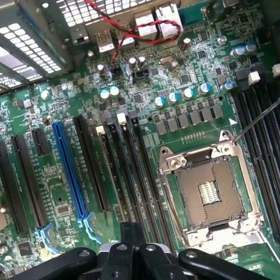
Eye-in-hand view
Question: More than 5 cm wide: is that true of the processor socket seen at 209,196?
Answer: yes

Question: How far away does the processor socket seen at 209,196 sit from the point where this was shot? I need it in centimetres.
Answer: Roughly 21.0 cm from the viewpoint.

